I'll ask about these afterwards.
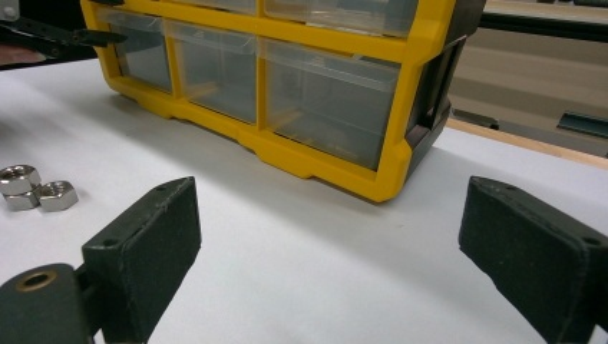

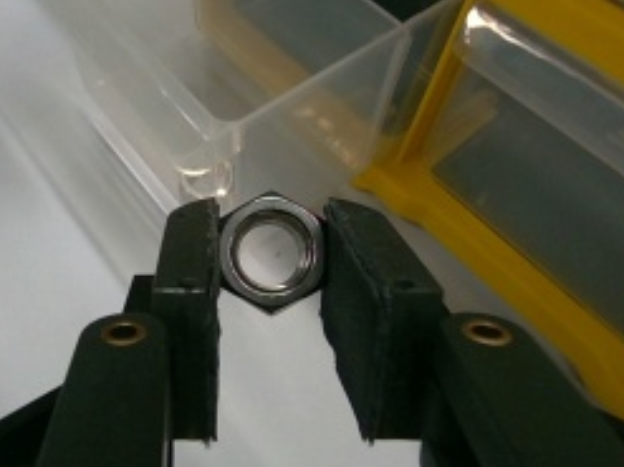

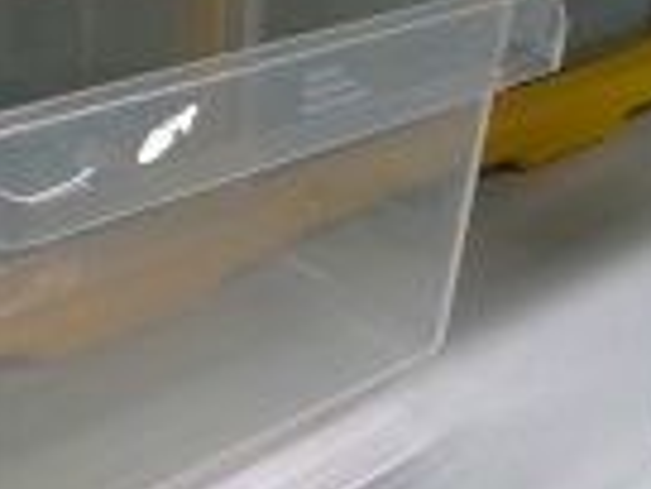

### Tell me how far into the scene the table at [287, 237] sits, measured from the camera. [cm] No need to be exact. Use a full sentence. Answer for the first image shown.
From the lens, the table at [287, 237] is about 21 cm away.

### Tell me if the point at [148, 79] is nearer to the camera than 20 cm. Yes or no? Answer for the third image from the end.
No.

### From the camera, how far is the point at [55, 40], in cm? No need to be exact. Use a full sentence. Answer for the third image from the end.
The camera is separated from the point at [55, 40] by 28 cm.

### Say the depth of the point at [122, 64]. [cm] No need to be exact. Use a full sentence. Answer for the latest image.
The z-distance from the camera to the point at [122, 64] is 24 cm.

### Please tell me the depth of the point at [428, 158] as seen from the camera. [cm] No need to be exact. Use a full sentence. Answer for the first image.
The camera is separated from the point at [428, 158] by 32 cm.

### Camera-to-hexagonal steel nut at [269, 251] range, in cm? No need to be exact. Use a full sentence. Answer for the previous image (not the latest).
The camera sees the hexagonal steel nut at [269, 251] at a depth of 9 cm.

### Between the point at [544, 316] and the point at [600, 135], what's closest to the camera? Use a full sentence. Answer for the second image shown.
Of the two, the point at [544, 316] and the point at [600, 135], the one nearest the camera is the point at [600, 135].

